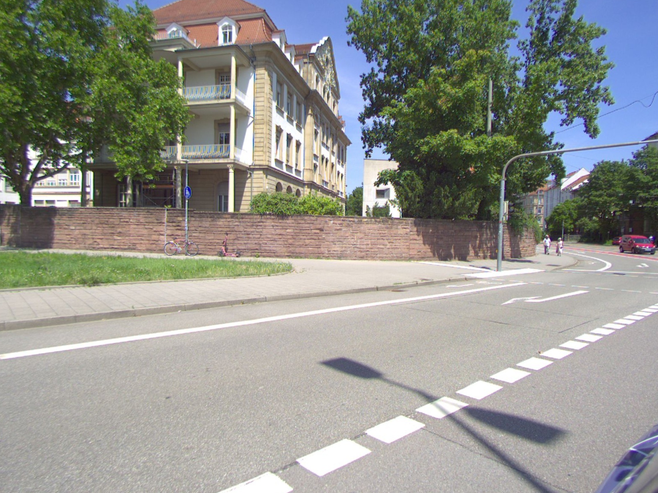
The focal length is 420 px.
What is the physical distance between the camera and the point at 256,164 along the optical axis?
33147mm

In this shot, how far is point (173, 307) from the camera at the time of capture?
8.25 m

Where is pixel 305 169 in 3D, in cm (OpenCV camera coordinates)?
(-250, -779, 4406)

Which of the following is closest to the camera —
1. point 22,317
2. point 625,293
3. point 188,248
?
point 22,317

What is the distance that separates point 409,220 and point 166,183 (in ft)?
72.2

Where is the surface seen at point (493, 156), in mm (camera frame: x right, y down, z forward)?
(9707, -5164, 25574)

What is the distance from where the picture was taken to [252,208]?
870 inches

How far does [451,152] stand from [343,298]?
50.6ft

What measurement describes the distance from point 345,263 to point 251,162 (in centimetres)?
1742

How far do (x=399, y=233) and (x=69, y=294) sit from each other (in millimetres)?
17504

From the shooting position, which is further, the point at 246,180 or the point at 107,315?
the point at 246,180

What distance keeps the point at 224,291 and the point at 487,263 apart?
17237 millimetres

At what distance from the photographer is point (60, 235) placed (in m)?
22.2

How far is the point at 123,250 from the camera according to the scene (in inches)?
846

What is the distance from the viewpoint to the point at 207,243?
2123 cm

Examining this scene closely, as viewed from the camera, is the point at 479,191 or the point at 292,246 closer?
the point at 292,246

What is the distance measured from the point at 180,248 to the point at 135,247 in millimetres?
2736

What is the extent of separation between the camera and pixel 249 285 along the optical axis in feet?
36.4

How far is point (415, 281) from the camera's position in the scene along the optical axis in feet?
45.6

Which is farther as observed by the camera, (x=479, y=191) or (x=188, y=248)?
(x=479, y=191)

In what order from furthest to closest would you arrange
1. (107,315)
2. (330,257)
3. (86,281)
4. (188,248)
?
(330,257) > (188,248) > (86,281) > (107,315)

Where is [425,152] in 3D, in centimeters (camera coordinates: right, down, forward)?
(545, -513, 2412)

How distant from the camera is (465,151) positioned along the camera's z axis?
2240 cm
